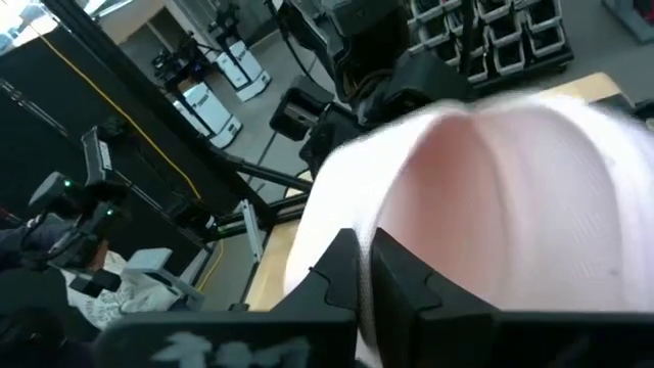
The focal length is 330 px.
Q1. What is the Euclidean distance between the point at (193, 209) and the point at (132, 14) (feet)? Round it.
A1. 15

Q2. Compute the depth of the point at (132, 14) in camera coordinates. Give it in feet. Round it.
A2. 14

Q3. In this picture, how far from the camera is the point at (569, 44) (feet)? Round it.
A3. 7

Q4. Estimate depth: the point at (192, 34). Give it in feet. Round it.
A4. 15

Q5. If you stretched a string from the point at (632, 39) straight to the point at (282, 175), how long would it be (feet)? Round it.
A5. 8

